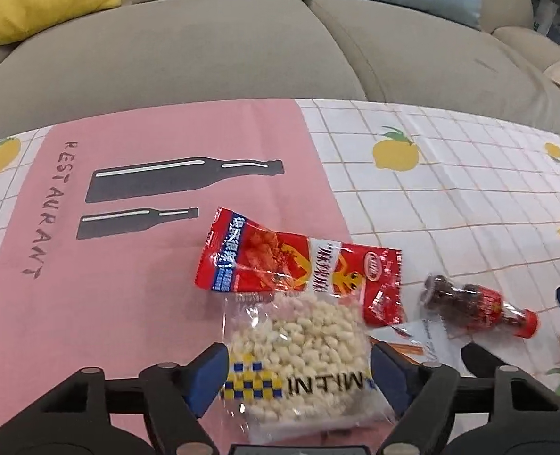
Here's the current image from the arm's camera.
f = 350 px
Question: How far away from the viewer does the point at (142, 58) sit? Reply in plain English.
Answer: The distance from the camera to the point at (142, 58) is 445 mm.

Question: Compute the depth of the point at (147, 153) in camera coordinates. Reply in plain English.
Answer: The distance from the camera to the point at (147, 153) is 316 mm.

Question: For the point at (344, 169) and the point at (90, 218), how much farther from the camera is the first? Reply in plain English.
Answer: Along the optical axis, the point at (344, 169) is offset behind the point at (90, 218) by 63 mm.

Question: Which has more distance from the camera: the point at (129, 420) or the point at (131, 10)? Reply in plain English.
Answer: Ranking the point at (131, 10) and the point at (129, 420) by depth, the farther comes out as the point at (131, 10).

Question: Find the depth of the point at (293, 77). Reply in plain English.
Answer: The camera sees the point at (293, 77) at a depth of 446 mm.

